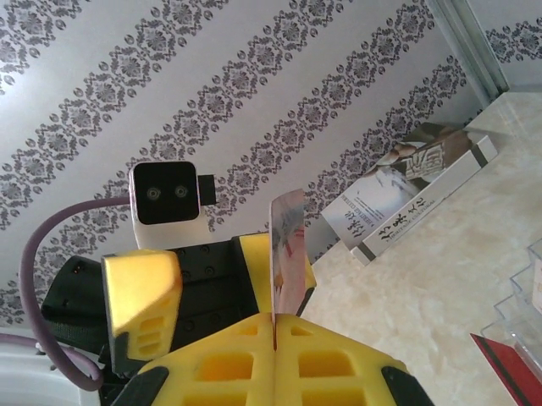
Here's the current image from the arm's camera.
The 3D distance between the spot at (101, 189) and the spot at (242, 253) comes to 48.5 centimetres.
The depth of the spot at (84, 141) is 56.2 centimetres.
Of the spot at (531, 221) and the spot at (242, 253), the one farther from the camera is the spot at (531, 221).
